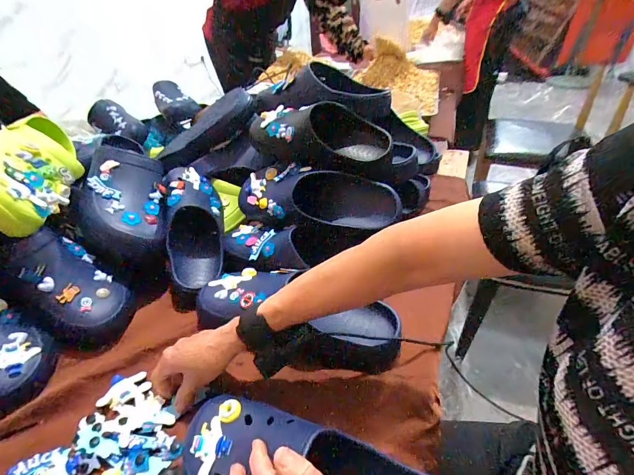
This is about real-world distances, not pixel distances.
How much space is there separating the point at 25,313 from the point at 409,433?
547 mm

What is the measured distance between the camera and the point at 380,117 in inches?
24.73

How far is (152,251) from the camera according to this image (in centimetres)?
55.2

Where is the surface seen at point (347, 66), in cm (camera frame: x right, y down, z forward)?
(14.6, -81.7, 157.8)

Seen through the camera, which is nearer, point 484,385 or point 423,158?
point 423,158

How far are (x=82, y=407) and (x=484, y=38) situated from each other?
2.301m

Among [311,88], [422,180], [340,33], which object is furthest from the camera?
[340,33]

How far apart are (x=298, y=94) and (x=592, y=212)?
60.3 centimetres

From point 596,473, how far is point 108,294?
23.07 inches

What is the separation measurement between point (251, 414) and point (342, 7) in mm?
1502

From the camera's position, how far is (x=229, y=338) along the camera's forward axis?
37.0cm

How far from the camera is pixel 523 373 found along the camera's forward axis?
108.5 centimetres

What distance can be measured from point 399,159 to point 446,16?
1.907 meters

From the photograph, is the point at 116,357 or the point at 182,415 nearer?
the point at 182,415

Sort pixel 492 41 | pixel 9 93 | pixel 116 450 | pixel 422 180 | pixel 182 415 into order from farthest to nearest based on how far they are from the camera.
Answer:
1. pixel 492 41
2. pixel 9 93
3. pixel 422 180
4. pixel 182 415
5. pixel 116 450

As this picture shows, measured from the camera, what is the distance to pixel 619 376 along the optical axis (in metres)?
0.190

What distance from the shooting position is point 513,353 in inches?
45.42

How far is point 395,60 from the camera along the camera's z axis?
121.9 centimetres

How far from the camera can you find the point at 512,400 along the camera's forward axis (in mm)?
1003

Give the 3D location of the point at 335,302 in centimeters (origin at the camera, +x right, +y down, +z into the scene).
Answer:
(1.9, 6.8, 34.5)

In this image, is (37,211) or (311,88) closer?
(37,211)

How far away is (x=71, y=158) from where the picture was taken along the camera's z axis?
20.96 inches

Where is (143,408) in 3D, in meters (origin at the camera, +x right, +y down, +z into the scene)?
(-0.218, 0.215, 0.416)
